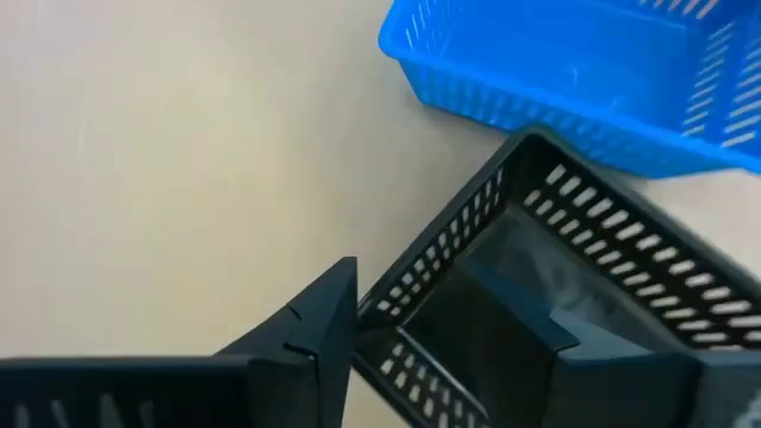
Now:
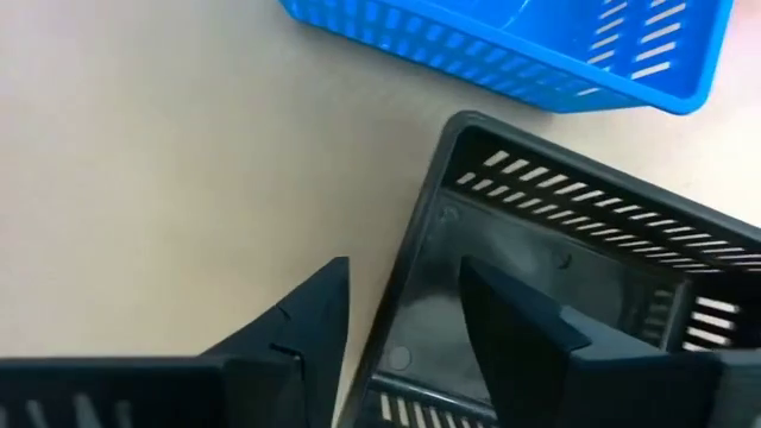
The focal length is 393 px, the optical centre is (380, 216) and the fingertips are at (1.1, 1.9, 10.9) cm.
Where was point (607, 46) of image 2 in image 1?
[698, 121]
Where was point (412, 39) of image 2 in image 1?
[516, 116]
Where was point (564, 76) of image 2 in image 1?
[649, 143]
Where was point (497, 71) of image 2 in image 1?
[589, 141]
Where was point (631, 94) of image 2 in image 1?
[715, 156]
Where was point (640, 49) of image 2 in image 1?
[728, 122]
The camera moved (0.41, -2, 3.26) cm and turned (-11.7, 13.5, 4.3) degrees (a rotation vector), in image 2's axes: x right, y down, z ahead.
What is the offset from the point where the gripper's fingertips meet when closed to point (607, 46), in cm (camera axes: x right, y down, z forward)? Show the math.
Same point in image 1: (698, 121)
Lens distortion: small
Corrected for the turn = (698, 121) rotated by (11.7, -13.5, -4.3) degrees = (574, 32)
Parallax in x = 574 − 607 = -33 px
Pixels from centre = 574 − 380 = 194 px
Depth = (focal length × move right − pixels from centre × move ahead) / parallax = (393 × 0.41 − 194 × 3.26) / (-33) = (161.13 − 632.44) / (-33) = -471.31 / (-33) = 14.3 cm
Right of the camera ≈ 8.4 cm
Down from the camera ≈ -6.3 cm
From the fingertips = (right, down, depth) − fingertips = (8.4, -6.3, 14.3) − (1.1, 1.9, 10.9) = (7.3, -8.2, 3.4) cm
Is that point where the fingertips would close? no
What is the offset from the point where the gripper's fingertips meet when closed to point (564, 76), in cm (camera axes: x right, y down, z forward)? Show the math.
Same point in image 1: (649, 143)
Lens distortion: small, but the parallax is too slight for a reliable depth
Depth by eye ≈ 11.6 cm
Right of the camera = (x − centre x) × depth / focal length = (564 − 380) × 11.6 / 393 = 5.4 cm
Down from the camera = (y − centre y) × depth / focal length = (76 − 216) × 11.6 / 393 = -4.1 cm
From the fingertips = (right, down, depth) − fingertips = (5.4, -4.1, 11.6) − (1.1, 1.9, 10.9) = (4.3, -6.0, 0.7) cm
Is that point where the fingertips would close? no
